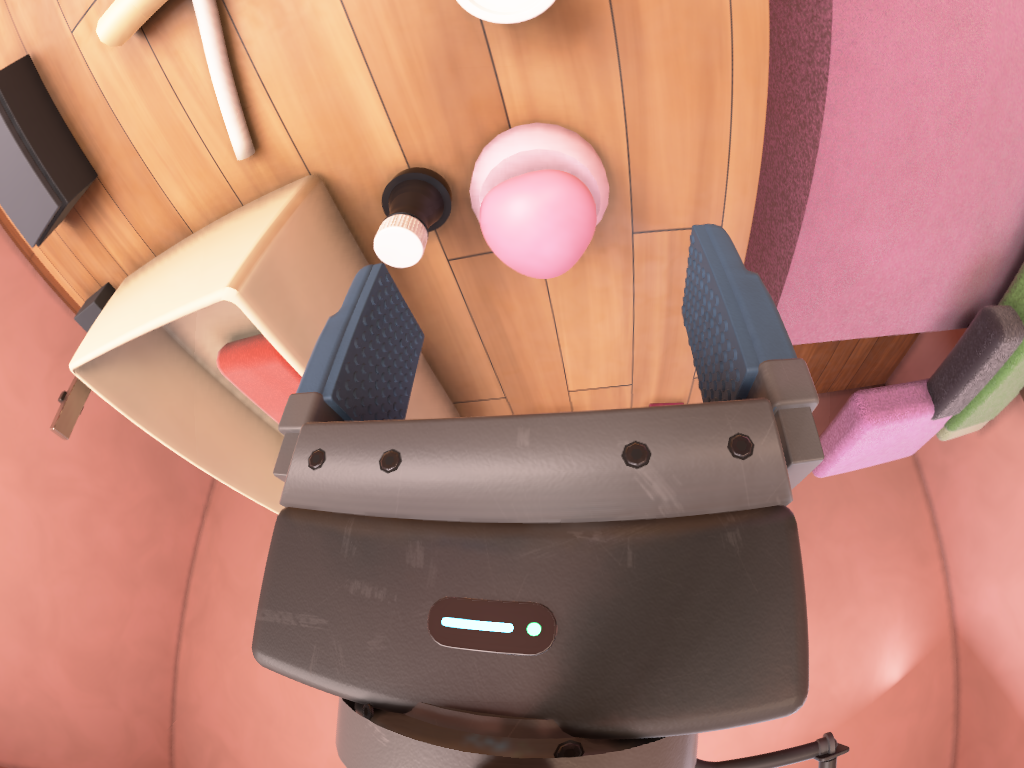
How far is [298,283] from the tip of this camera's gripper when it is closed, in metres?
0.19

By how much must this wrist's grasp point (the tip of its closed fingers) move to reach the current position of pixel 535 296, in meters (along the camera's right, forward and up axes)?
(0.013, 0.247, 0.050)

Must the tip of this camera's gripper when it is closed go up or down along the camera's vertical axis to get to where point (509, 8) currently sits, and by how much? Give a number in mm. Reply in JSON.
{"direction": "up", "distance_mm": 156}

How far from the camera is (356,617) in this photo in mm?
55

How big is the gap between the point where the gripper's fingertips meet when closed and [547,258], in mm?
119

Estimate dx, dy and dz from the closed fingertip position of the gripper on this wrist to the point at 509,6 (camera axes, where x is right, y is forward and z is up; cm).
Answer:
(-1.0, 1.3, 15.6)

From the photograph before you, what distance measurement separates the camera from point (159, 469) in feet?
6.10

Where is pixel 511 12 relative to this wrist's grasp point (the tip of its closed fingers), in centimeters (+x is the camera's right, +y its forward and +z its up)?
(-0.9, 1.6, 15.4)

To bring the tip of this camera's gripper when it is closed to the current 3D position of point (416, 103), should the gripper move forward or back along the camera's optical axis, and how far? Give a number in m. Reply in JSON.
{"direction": "forward", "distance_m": 0.097}

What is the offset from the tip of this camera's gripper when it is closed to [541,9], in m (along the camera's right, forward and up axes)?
(0.006, 0.013, 0.154)

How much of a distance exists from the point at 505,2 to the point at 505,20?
0.034ft

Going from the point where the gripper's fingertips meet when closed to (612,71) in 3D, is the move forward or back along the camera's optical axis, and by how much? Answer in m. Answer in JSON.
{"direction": "forward", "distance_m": 0.075}

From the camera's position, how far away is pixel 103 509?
4.540 feet

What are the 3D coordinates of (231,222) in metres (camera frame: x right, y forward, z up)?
(-0.228, 0.256, 0.131)

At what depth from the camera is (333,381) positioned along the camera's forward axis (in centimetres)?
9.6

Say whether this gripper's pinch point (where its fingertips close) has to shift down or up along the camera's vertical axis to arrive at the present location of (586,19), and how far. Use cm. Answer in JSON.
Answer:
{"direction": "up", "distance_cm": 19.0}

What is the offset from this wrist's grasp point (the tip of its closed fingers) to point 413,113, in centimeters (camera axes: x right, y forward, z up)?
(-7.7, 10.3, 15.4)

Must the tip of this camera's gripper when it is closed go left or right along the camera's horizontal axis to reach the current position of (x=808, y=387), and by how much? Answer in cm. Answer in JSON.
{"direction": "right", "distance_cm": 5.0}

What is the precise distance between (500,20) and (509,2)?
1.1 cm

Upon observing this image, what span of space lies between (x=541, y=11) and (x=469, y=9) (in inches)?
1.42
